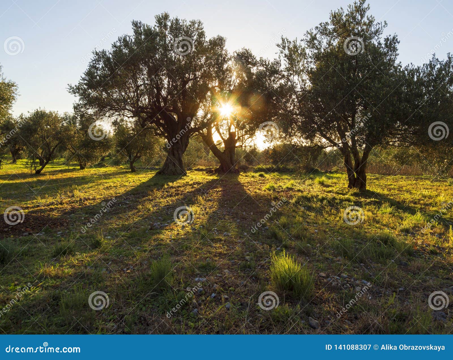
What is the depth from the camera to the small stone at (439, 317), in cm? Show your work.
Edge pixels: (431, 314), (447, 317)
True span across the line of sight: about 31.2 cm
Span in pixels = sqrt((447 - 431)^2 + (317 - 314)^2) = 16 px
Focal length: about 230 px
Distance from the camera = focal length * true span / span in pixels = 230 * 31.2 / 16 = 448.5 cm
